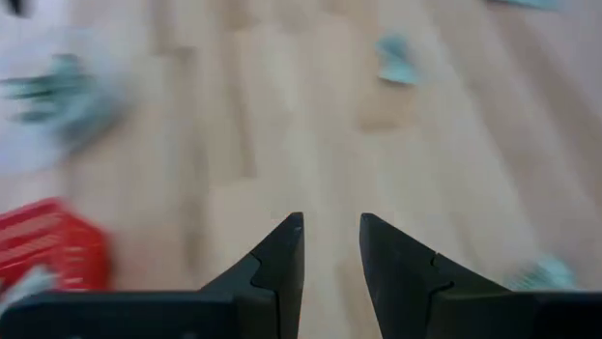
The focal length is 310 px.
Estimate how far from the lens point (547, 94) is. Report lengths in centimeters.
23.2 centimeters

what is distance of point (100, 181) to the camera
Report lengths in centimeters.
27.4 centimeters

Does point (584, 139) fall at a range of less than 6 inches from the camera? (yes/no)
no

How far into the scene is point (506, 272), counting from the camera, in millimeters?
197 millimeters

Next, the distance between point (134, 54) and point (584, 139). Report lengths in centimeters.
39.5 centimeters

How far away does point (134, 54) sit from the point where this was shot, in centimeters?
31.9 centimeters

